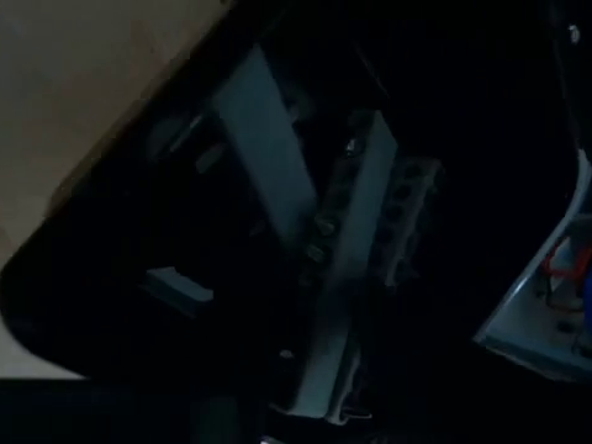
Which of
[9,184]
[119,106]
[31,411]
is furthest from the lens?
[119,106]

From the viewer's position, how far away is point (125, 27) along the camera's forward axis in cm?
14.9

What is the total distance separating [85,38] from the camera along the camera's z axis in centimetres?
14.0

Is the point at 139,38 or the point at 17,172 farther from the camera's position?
the point at 139,38

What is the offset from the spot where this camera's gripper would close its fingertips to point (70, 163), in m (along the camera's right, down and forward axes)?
(-0.088, -0.041, 0.034)

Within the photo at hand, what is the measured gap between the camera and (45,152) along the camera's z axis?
0.14m

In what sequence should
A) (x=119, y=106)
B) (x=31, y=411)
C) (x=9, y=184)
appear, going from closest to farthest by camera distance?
(x=31, y=411)
(x=9, y=184)
(x=119, y=106)

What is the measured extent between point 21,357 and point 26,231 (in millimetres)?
48

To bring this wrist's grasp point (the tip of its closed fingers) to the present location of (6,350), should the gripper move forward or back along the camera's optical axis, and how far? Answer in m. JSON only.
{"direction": "forward", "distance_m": 0.028}

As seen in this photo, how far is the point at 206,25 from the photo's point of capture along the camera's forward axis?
0.563 ft

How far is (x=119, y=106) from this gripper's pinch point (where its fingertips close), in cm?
10.6

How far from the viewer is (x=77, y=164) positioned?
0.14 meters

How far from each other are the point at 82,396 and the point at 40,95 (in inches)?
5.36

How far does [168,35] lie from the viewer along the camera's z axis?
161 mm

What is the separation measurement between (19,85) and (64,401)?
135 mm

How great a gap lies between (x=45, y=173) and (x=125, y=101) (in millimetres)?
41

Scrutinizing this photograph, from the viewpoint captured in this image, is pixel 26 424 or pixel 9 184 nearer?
pixel 26 424

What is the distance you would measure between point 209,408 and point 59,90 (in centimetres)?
13.3

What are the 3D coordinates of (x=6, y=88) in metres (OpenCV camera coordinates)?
(-0.097, -0.045, 0.126)

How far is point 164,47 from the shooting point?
161 mm

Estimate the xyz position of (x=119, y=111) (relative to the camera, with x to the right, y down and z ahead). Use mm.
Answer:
(-70, -43, 152)

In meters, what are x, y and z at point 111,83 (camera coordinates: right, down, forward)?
(-0.071, -0.053, 0.149)

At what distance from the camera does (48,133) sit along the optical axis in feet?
0.45

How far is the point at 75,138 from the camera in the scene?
143 mm

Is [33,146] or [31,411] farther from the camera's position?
[33,146]
